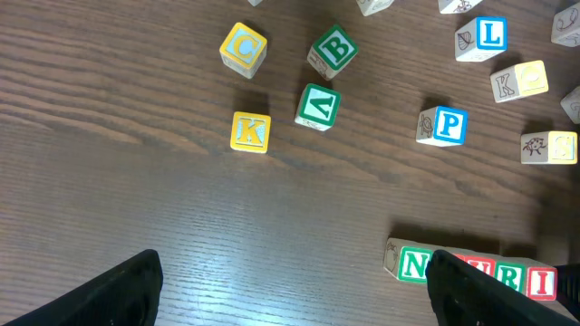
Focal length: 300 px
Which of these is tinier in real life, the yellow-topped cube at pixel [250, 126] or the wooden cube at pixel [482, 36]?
the yellow-topped cube
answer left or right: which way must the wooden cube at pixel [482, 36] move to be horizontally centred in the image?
left
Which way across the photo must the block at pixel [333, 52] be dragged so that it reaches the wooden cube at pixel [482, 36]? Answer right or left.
right
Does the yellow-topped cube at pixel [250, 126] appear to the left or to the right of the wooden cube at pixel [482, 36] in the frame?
left
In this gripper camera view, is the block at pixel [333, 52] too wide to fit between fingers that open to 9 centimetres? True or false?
false
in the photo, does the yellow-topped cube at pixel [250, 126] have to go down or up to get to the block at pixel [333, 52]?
up
